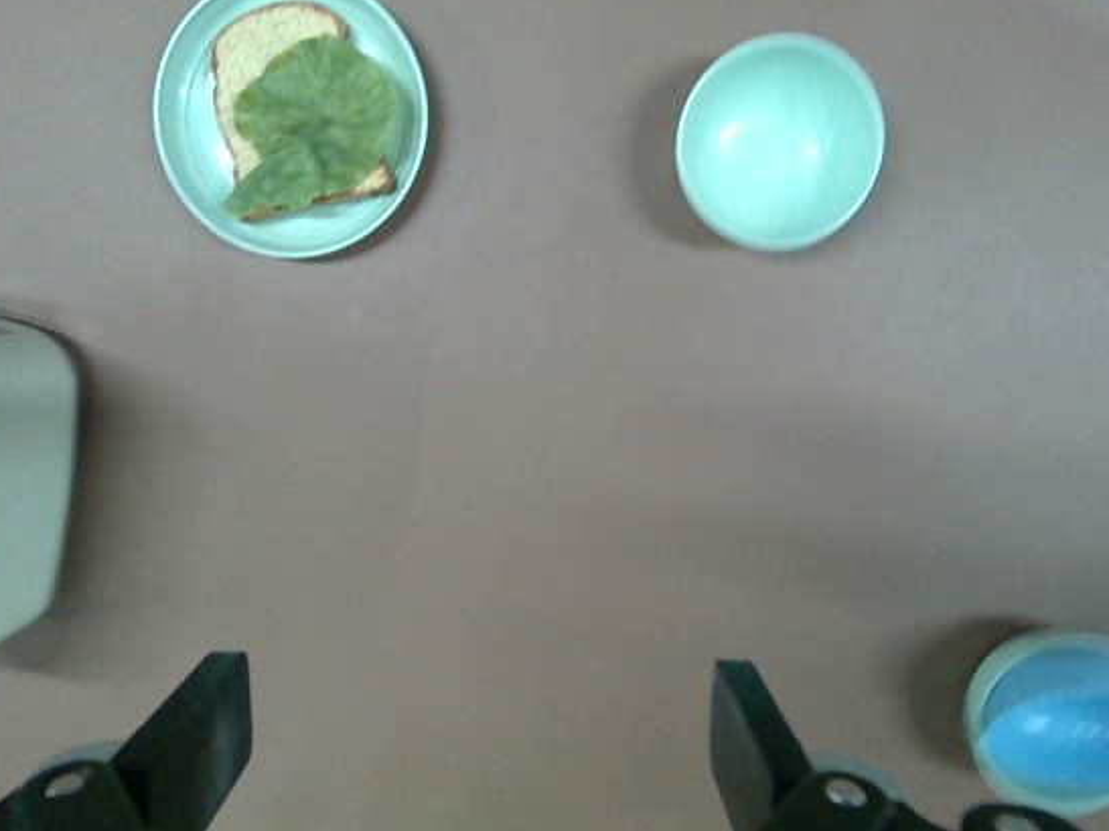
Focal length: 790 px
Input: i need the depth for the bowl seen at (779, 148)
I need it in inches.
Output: 22.1
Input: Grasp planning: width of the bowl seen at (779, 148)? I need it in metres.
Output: 0.134
